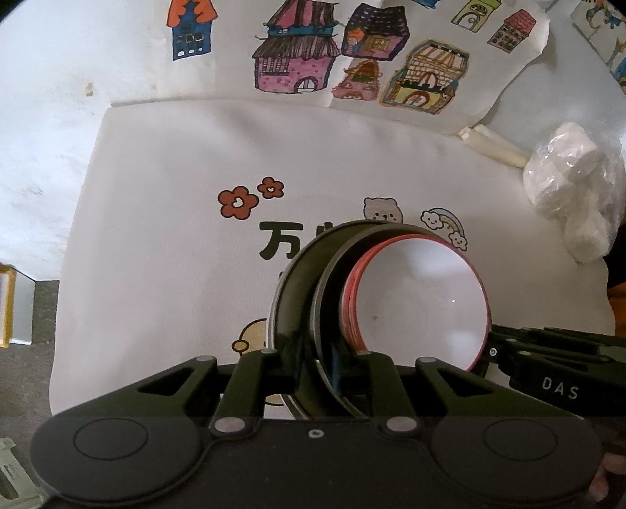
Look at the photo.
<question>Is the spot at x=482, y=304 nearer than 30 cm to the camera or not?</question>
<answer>yes</answer>
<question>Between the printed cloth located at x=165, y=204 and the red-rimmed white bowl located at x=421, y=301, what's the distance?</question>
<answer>20.6 cm</answer>
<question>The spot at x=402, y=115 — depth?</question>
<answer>30.5 cm</answer>
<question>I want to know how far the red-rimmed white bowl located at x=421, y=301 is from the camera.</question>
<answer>17.4 cm</answer>
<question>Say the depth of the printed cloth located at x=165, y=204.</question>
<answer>21.1 cm</answer>
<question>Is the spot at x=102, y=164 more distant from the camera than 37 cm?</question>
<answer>no</answer>
